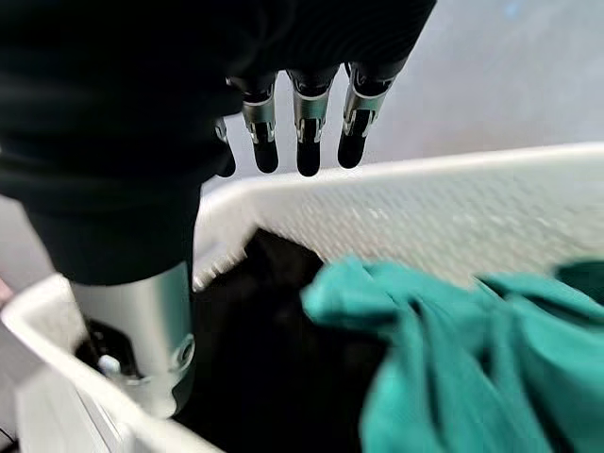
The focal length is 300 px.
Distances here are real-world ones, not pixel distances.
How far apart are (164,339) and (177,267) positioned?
20mm

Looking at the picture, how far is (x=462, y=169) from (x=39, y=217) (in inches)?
9.72

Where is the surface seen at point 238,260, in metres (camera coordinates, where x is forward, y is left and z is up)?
(0.317, 0.053, -0.021)

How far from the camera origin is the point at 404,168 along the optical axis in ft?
0.81

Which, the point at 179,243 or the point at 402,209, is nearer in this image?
the point at 179,243

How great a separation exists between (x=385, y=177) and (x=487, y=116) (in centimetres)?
24.9

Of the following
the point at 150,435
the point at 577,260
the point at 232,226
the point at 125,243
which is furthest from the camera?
the point at 232,226

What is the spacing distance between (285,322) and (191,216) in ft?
0.59

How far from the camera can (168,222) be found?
6.6cm

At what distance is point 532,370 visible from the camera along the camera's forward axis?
113 millimetres

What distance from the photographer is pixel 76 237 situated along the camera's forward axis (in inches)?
2.39

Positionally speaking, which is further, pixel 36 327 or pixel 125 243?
pixel 36 327

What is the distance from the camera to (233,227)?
327mm

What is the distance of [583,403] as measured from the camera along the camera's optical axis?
10.1 centimetres

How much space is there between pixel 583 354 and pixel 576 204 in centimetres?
14.1

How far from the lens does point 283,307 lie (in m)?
0.25

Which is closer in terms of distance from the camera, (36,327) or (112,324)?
(112,324)

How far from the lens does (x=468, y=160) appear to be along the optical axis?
22.0 centimetres

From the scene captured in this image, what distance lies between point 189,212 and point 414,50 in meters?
0.48

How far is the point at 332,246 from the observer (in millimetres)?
313

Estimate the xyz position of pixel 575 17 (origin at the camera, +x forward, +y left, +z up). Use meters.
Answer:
(0.303, -0.303, 0.235)

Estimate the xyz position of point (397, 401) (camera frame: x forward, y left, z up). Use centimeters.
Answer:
(12.8, -4.7, -6.9)

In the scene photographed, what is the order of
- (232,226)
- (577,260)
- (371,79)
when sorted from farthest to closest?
(232,226) → (577,260) → (371,79)
